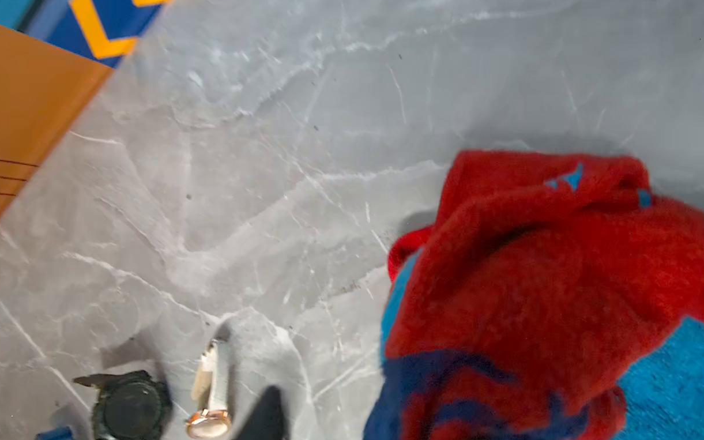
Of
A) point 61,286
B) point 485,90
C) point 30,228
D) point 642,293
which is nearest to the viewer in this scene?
point 642,293

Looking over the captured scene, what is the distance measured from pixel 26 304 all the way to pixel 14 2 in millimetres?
325

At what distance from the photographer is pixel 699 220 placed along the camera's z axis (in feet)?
0.472

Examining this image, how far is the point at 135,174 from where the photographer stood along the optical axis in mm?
397

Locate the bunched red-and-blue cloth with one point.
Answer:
(574, 271)

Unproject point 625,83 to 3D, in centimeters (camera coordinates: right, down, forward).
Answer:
(13.5, -6.3, 18.1)

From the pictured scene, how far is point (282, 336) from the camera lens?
285mm

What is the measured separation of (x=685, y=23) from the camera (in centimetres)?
17.0

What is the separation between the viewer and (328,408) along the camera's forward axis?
0.858ft

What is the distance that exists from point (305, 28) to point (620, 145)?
0.737ft

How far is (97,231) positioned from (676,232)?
1.589 feet

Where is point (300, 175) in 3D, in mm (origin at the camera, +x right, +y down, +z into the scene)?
(-37, -32, 285)

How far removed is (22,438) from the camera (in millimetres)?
475

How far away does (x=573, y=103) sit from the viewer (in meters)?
0.193

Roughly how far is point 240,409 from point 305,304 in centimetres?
9.6

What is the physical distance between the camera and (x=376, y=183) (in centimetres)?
25.2

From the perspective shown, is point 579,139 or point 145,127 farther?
point 145,127

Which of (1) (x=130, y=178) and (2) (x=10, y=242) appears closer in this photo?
(1) (x=130, y=178)
